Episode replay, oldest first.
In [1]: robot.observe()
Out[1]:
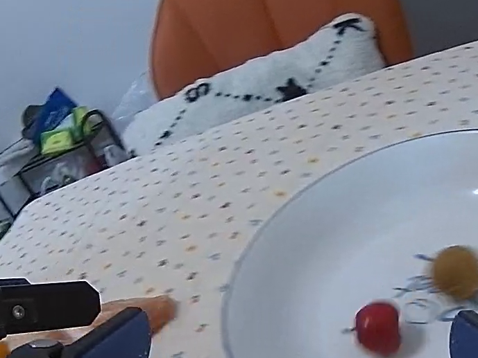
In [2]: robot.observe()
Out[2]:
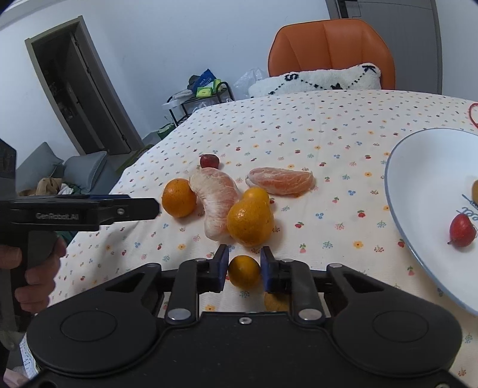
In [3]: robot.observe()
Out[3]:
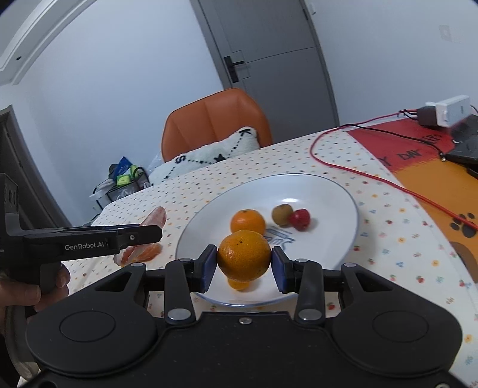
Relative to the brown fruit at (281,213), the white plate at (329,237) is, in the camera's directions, 47 mm right, 24 mm down and 42 mm back.
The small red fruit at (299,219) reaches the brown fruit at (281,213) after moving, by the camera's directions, 19 mm left, 5 mm up and 16 mm forward.
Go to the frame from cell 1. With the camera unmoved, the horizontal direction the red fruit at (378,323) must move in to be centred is left.
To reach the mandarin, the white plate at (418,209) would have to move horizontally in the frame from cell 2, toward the left.
